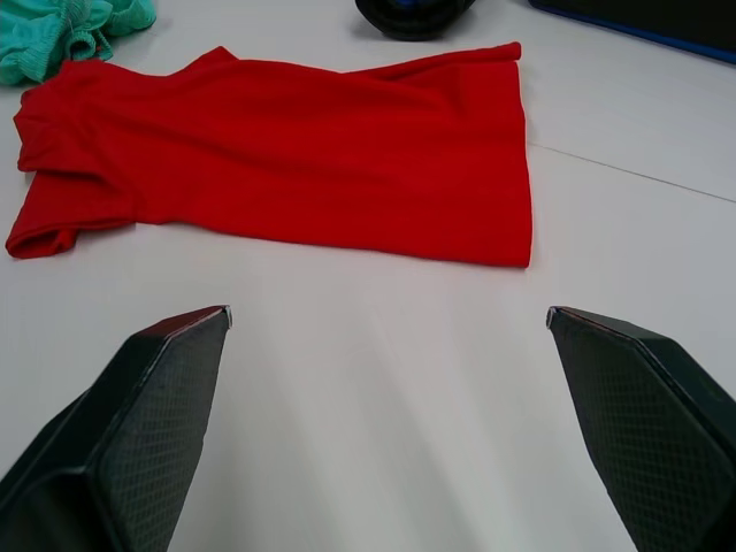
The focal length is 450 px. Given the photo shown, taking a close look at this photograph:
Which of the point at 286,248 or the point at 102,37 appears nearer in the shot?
the point at 286,248

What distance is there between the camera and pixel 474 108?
303 mm

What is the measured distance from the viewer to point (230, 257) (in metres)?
0.24

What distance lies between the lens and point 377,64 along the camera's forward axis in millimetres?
368

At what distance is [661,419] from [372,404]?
0.13m

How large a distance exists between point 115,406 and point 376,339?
147mm

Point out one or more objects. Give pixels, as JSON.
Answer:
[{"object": "red t-shirt", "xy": [299, 155]}]

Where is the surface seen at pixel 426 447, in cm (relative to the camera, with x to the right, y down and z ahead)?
(2.1, 6.5, 16.7)

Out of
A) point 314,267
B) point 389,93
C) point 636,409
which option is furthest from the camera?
point 389,93

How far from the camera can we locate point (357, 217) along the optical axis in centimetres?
25.2

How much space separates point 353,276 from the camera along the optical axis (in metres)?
0.23

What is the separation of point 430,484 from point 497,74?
0.899 feet

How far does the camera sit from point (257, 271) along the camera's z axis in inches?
9.24

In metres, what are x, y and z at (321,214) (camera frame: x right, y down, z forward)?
(-0.027, -0.033, 0.257)

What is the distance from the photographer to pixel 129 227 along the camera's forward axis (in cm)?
26.6

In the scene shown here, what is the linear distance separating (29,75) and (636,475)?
484mm

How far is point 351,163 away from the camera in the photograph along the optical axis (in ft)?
0.94

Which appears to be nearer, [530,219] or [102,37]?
[530,219]
